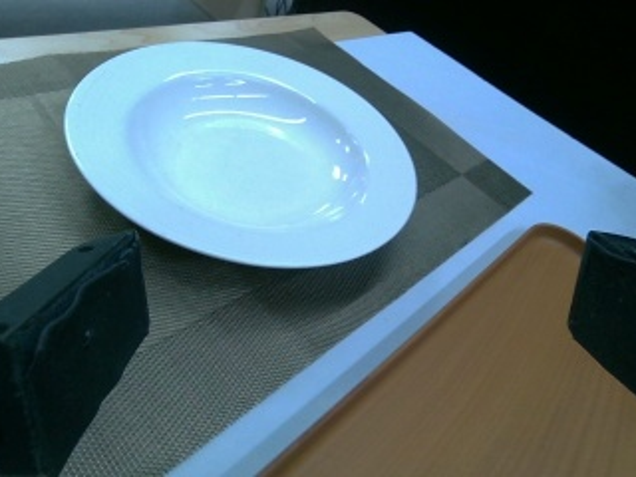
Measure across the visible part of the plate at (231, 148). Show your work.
Actual span ≈ 20.7 cm
Opposite edges: (65, 110), (414, 198)
Apparent span = √((414 - 65)² + (198 - 110)²) = 360 px
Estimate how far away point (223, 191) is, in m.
0.270
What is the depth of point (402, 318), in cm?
25.2
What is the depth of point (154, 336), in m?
0.202
